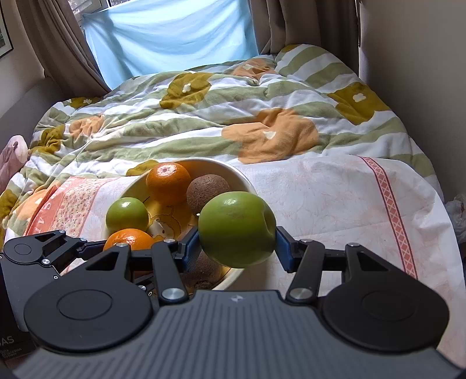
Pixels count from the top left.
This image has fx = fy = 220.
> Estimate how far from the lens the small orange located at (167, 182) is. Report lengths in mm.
Roughly 255 millimeters
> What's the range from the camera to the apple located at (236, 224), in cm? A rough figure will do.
Roughly 11 centimeters
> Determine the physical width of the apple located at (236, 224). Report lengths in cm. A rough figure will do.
Roughly 4 centimeters
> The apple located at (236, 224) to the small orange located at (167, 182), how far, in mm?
Roughly 166 millimeters
